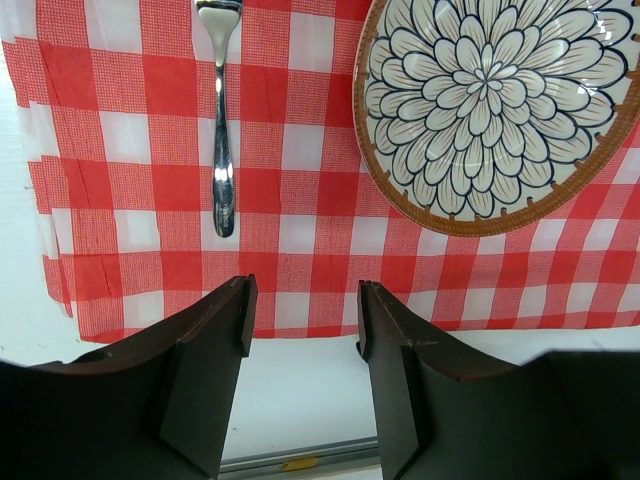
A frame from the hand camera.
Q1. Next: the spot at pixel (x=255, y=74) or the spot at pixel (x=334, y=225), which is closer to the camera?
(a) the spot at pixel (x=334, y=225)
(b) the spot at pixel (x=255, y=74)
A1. b

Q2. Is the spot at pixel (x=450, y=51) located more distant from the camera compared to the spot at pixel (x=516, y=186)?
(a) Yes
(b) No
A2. b

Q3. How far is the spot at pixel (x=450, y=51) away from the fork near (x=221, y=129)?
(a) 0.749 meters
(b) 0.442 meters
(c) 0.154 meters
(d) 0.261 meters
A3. c

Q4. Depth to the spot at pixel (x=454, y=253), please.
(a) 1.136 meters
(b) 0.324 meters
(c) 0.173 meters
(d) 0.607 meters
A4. b

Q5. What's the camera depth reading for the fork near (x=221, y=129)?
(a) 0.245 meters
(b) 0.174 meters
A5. a

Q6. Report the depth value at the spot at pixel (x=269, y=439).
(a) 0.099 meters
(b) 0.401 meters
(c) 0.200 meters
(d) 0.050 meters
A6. b

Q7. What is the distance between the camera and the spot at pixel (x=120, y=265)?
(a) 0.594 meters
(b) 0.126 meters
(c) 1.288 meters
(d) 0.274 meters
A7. d

